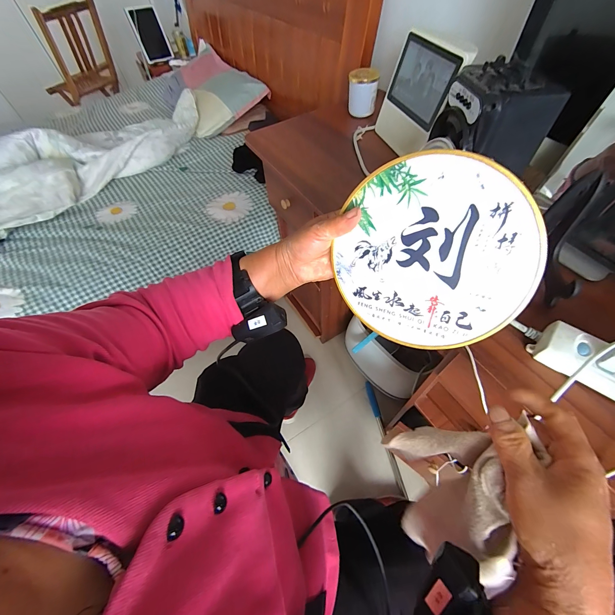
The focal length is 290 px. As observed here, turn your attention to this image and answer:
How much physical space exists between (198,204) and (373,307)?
87.7cm

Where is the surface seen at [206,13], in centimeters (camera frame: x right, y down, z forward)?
(-52.8, -153.1, 148.6)

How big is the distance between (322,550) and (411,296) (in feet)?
1.169

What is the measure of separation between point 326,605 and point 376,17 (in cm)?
118.2

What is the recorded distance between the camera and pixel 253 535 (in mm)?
238

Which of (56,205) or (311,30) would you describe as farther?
(56,205)

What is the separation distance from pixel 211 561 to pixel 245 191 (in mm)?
995

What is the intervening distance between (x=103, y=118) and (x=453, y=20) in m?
1.676

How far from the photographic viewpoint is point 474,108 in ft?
1.274

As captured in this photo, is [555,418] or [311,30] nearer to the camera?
[555,418]

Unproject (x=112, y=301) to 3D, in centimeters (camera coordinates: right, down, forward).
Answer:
(-22.1, -0.7, 32.3)

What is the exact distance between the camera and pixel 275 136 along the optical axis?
70.7cm

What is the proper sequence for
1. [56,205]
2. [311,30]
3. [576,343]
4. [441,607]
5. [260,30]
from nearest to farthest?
[441,607], [576,343], [311,30], [56,205], [260,30]

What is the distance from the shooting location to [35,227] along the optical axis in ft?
3.064

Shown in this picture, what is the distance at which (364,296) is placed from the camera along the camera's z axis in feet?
1.094

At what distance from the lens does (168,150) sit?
112.2 cm

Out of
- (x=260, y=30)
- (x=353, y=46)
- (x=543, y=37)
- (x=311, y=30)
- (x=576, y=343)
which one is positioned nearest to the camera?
(x=576, y=343)

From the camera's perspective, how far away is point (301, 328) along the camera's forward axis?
3.932ft

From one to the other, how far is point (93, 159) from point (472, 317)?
1415 mm

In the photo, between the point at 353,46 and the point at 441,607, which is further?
the point at 353,46

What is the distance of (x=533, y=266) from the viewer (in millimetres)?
242

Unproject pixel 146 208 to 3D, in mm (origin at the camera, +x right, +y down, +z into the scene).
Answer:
(-563, -347, 997)

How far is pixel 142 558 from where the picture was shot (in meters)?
0.163
